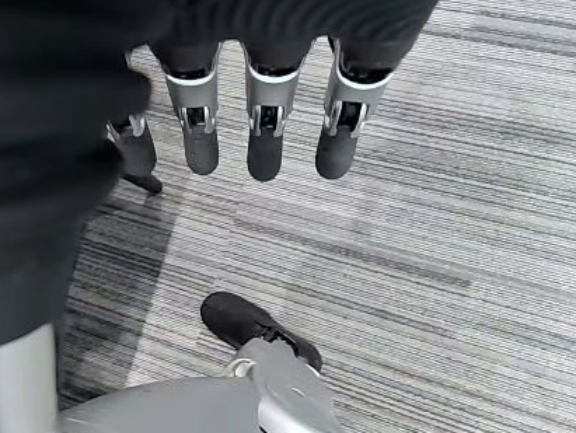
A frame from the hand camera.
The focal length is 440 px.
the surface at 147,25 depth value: 70 millimeters
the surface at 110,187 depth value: 70 millimeters
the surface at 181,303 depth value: 622 millimeters
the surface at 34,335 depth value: 66 millimeters
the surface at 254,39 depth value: 100 millimeters
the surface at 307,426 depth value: 278 millimeters
